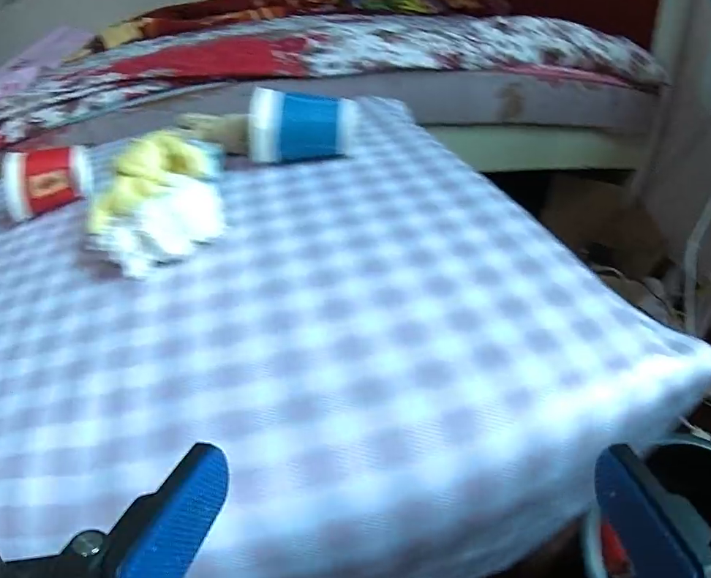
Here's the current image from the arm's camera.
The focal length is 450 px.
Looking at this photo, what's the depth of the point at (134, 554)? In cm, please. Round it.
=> 7
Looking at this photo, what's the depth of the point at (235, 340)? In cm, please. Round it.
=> 21
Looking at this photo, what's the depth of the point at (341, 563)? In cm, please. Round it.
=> 15
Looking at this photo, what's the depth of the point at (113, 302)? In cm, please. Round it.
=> 25
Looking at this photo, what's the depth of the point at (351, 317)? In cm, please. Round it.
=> 22
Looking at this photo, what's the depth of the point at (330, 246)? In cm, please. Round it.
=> 28
